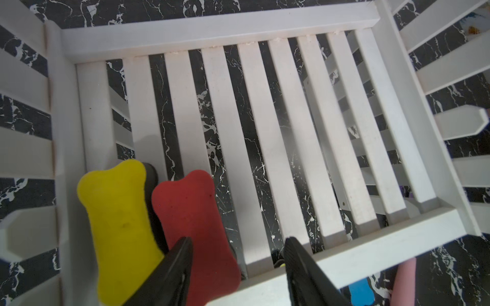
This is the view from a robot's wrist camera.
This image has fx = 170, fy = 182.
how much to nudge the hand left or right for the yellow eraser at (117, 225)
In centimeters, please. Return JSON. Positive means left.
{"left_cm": 6.9}
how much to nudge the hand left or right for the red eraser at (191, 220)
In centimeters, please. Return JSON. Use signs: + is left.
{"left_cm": 2.9}
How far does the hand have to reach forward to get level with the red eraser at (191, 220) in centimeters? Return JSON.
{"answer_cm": 1.0}
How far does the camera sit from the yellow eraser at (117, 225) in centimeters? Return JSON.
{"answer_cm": 9.6}
